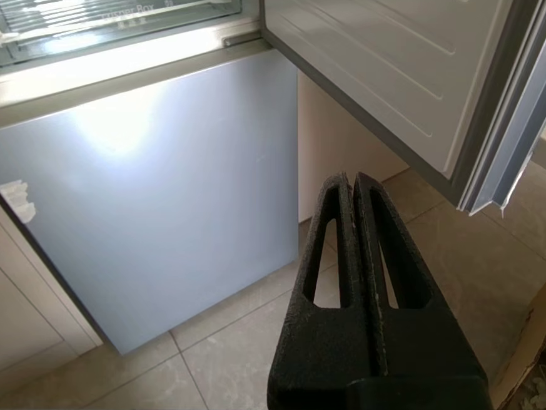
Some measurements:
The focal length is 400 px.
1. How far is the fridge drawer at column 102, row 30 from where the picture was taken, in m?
Roughly 0.746 m
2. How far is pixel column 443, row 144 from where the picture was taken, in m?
Roughly 0.454 m
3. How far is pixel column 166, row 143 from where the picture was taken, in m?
Roughly 0.836 m
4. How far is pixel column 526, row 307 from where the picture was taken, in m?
Roughly 1.232 m
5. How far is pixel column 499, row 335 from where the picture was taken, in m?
Roughly 1.176 m
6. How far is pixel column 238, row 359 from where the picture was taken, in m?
Roughly 1.191 m
